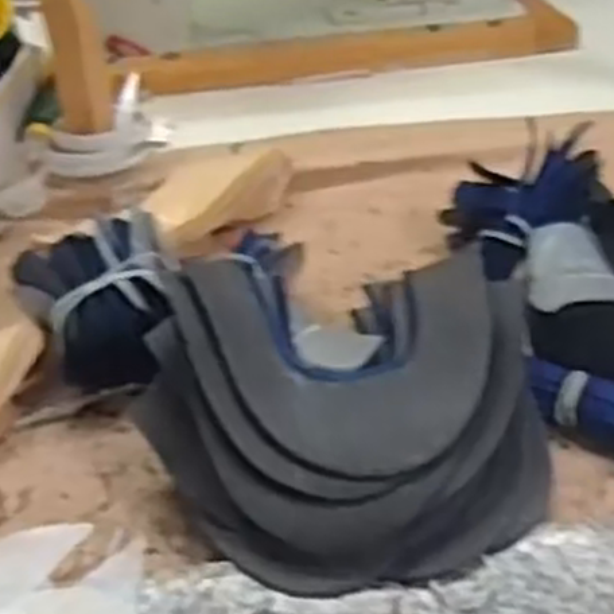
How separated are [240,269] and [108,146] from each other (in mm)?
301

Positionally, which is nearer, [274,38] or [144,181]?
[144,181]

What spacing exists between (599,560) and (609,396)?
119 mm

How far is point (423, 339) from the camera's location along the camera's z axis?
26.27 inches

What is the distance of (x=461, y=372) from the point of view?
2.048 feet

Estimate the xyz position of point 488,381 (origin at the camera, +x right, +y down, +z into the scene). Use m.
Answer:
(0.105, 0.042, 0.630)

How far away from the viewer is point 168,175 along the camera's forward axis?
88.8 cm

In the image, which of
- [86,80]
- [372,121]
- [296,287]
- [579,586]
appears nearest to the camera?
[579,586]

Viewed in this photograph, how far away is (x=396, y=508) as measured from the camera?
1.915ft

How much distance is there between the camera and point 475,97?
3.346 ft

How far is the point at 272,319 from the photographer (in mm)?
674

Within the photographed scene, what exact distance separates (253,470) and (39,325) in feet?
0.701

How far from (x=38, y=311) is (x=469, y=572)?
0.342m

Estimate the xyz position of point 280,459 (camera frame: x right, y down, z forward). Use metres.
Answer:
(-0.014, 0.082, 0.597)

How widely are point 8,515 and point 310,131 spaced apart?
48.7 cm

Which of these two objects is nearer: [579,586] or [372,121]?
[579,586]

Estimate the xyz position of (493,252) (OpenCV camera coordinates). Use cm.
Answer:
(13.3, -3.9, 76.3)

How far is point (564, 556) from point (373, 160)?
0.439 m

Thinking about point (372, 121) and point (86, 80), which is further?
point (372, 121)

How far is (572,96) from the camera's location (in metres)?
1.009

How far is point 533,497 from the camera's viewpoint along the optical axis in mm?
620

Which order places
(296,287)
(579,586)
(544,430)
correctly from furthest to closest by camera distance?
(296,287) > (544,430) > (579,586)

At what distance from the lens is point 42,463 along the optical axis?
687 millimetres
